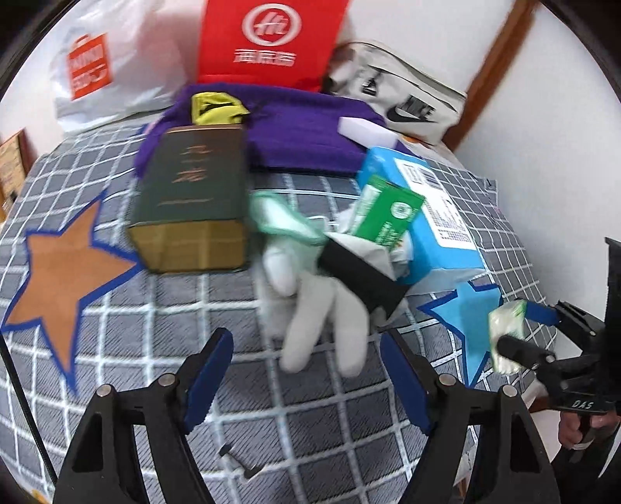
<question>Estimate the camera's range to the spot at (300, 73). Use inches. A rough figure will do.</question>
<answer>about 12 inches</answer>
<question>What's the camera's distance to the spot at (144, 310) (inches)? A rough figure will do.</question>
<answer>about 6 inches</answer>
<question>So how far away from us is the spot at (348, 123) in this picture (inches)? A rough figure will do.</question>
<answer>about 12 inches</answer>
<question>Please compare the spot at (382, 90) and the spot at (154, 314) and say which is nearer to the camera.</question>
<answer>the spot at (154, 314)</answer>
